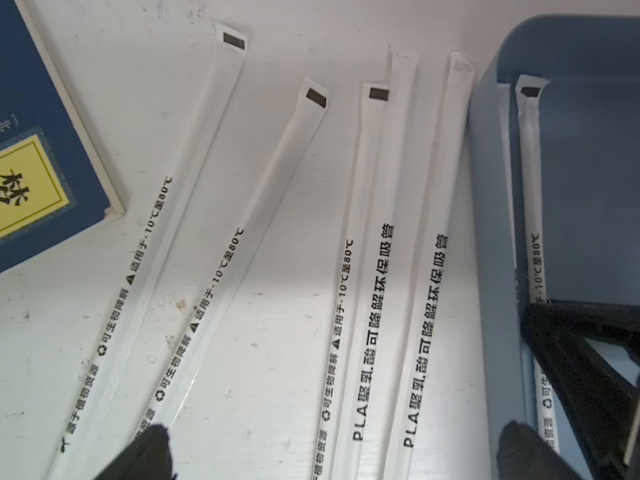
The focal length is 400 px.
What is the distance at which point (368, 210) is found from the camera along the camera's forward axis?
18.8 centimetres

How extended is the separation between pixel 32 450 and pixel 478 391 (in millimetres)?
192

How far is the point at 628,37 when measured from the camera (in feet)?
0.56

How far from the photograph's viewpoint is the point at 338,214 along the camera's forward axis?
0.615 ft

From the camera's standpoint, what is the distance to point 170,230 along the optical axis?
0.18m

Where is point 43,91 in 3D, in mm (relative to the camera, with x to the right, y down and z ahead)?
(-114, -58, 172)

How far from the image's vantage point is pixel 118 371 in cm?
18.0

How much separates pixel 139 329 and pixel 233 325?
3.9 cm

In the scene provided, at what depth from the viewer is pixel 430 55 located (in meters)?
0.19

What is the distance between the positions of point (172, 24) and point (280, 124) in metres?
0.07

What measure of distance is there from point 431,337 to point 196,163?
0.431 ft

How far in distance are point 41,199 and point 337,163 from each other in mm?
123

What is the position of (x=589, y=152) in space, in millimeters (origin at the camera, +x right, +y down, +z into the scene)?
(136, -41, 193)

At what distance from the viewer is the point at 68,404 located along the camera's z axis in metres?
0.18

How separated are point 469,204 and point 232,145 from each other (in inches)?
4.53

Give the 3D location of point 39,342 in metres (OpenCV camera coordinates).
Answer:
(-0.116, 0.039, 0.179)

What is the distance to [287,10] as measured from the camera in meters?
0.19

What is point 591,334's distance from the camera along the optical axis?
14.7 centimetres
